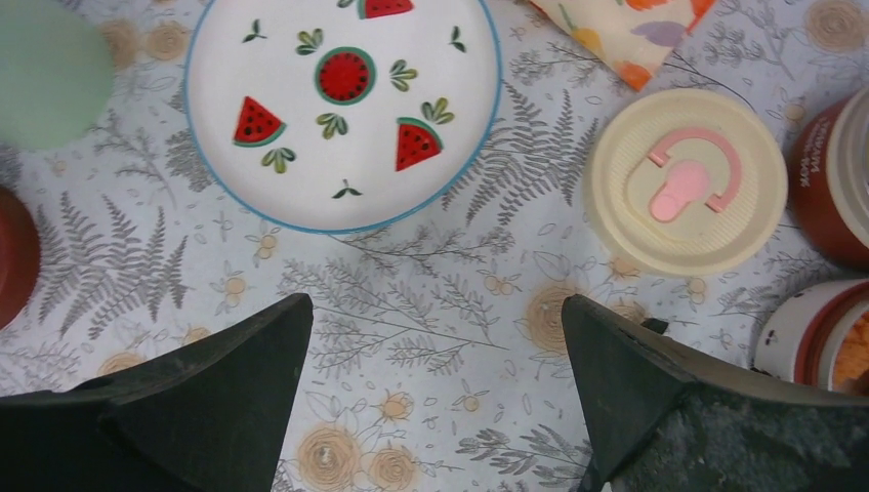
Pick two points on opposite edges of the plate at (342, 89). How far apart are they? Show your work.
Real size ≈ 20.2 cm
Edge pixels: (189, 116), (493, 116)
Apparent size = 493 - 189 = 304 px
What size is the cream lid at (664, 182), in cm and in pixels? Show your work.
Real size ≈ 11.8 cm
Edge pixels: (583, 182), (786, 182)
Apparent size = 786 - 583 = 203 px
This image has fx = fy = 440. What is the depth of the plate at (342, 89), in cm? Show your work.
Depth = focal length * real size / apparent size = 440 * 20.2 / 304 = 29.2 cm
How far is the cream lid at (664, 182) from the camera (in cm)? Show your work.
Depth = focal length * real size / apparent size = 440 * 11.8 / 203 = 25.6 cm
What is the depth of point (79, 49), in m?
0.294
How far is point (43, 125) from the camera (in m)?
0.296
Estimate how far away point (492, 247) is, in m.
0.287
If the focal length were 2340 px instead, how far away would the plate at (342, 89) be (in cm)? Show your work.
Depth = focal length * real size / apparent size = 2340 * 20.2 / 304 = 155.5 cm
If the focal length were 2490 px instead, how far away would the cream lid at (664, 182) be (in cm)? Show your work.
Depth = focal length * real size / apparent size = 2490 * 11.8 / 203 = 144.7 cm
